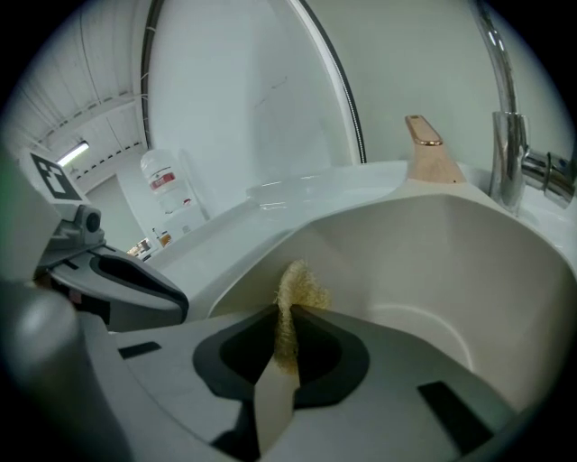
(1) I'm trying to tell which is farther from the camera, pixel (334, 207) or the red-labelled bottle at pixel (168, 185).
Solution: The red-labelled bottle at pixel (168, 185)
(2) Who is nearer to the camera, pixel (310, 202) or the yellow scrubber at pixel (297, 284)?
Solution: The yellow scrubber at pixel (297, 284)
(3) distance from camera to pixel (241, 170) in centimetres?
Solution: ~40.0 cm
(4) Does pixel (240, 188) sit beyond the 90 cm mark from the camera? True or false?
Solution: False
